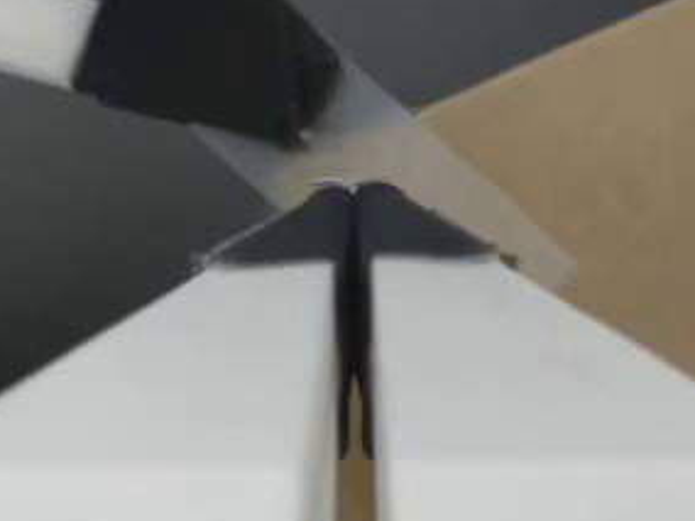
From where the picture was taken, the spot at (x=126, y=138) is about 0.34 m away.
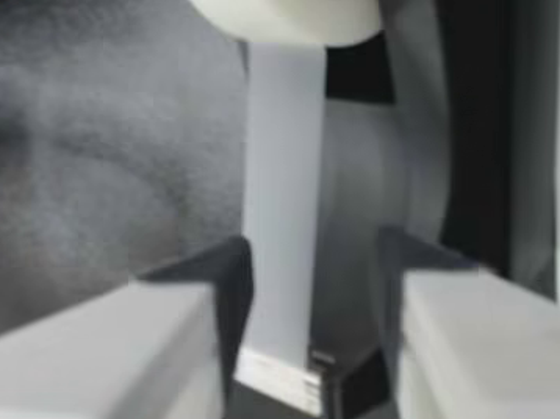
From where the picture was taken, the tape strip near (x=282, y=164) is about 0.18 m away.
